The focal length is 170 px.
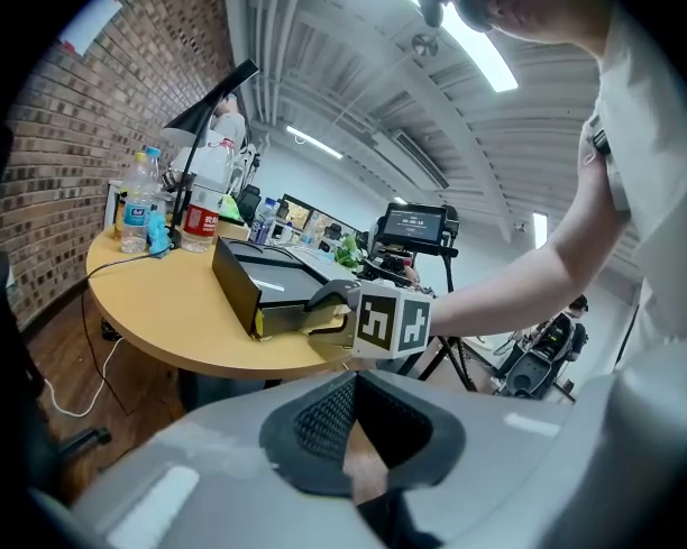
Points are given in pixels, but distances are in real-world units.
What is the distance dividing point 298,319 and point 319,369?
0.10m

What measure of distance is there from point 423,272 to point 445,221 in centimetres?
435.7

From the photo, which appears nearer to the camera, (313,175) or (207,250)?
(207,250)

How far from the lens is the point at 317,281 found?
1.364 ft

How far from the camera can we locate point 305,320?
31.4 centimetres

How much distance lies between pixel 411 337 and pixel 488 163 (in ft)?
9.68

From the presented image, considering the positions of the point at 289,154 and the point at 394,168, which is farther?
the point at 289,154

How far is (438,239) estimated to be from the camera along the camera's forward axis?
262 mm

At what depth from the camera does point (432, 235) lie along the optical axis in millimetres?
269

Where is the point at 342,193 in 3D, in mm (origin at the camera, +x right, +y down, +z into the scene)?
(-24, -2111, 4200)

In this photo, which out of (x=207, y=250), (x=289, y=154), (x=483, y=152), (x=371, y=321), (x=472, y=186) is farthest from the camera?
(x=289, y=154)

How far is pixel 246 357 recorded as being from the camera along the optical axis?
195 millimetres

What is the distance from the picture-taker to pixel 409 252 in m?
0.29

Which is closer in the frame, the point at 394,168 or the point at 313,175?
the point at 394,168

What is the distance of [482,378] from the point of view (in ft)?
6.48

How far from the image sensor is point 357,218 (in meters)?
4.53

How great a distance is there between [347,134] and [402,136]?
0.94 m

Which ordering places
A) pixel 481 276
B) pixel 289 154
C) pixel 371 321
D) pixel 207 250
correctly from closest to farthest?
pixel 371 321 < pixel 207 250 < pixel 481 276 < pixel 289 154

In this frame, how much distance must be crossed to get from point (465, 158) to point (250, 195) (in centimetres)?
363.6

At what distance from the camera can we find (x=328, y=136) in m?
3.13

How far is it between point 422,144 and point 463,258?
265.3 cm

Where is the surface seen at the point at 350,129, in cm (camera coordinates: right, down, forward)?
(10.0, -237.1, 230.6)

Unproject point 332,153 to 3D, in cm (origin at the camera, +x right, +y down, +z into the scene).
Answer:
(-21.8, -233.5, 288.8)
